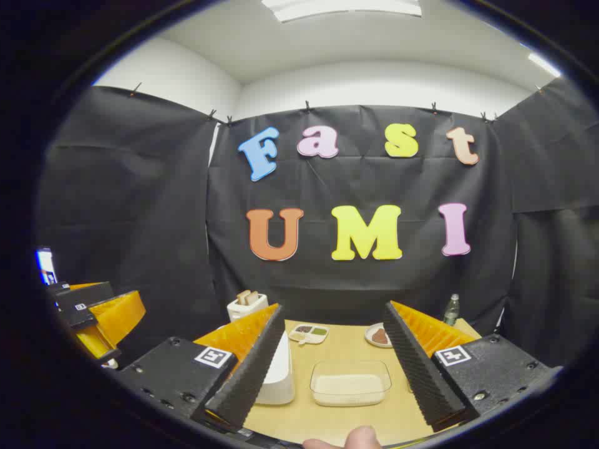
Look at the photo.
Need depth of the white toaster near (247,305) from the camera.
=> About 80.4 cm
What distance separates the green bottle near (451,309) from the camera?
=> About 56.6 cm
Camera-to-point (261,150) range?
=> About 112.7 cm
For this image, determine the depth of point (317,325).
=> About 86.4 cm
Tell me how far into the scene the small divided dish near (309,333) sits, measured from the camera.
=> About 78.3 cm
